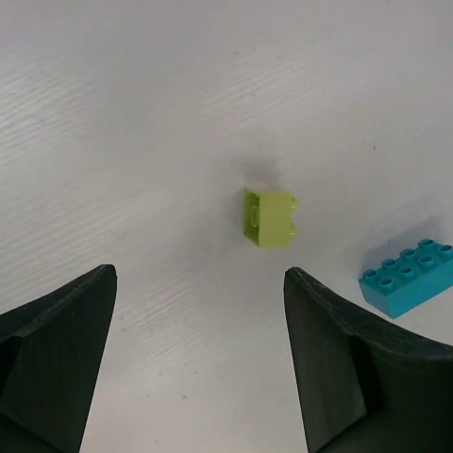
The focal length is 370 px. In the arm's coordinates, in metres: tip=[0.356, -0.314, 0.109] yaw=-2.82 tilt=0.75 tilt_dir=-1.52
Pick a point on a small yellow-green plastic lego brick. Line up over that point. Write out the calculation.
Small yellow-green plastic lego brick: pixel (271, 218)
Spot straight below the gripper: (169, 237)
Gap right in the image ≈ 0.053 m
Gap up in the image ≈ 0.015 m
Image right, in the arm's axes = (cos(yaw), sin(yaw)) = (cos(-2.82), sin(-2.82)) = (-0.949, -0.316)
Image up, in the arm's axes = (-sin(yaw), cos(yaw)) = (0.316, -0.949)
Move = gap right × image right + gap up × image up = 0.053 × (-0.949, -0.316) + 0.015 × (0.316, -0.949) = (-0.046, -0.031) m
New position = tip + move = (0.356, -0.314) + (-0.046, -0.031) = (0.310, -0.345) m
Length of the move = √((-0.046)² + (-0.031)²) = 0.055 m
Lined up already (within 0.02 m)? 0.055 ≥ 0.02, so no
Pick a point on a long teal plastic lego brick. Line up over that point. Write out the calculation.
Long teal plastic lego brick: pixel (415, 275)
Spot straight below the gripper: (169, 237)
Gap right in the image ≈ 0.158 m
Gap up in the image ≈ -0.025 m
Image right, in the arm's axes = (cos(yaw), sin(yaw)) = (cos(-2.82), sin(-2.82)) = (-0.949, -0.316)
Image up, in the arm's axes = (-sin(yaw), cos(yaw)) = (0.316, -0.949)
Move = gap right × image right + gap up × image up = 0.158 × (-0.949, -0.316) + (-0.025) × (0.316, -0.949) = (-0.158, -0.026) m
New position = tip + move = (0.356, -0.314) + (-0.158, -0.026) = (0.198, -0.340) m
Length of the move = √((-0.158)² + (-0.026)²) = 0.160 m
Lined up already (within 0.02 m)? 0.160 ≥ 0.02, so no
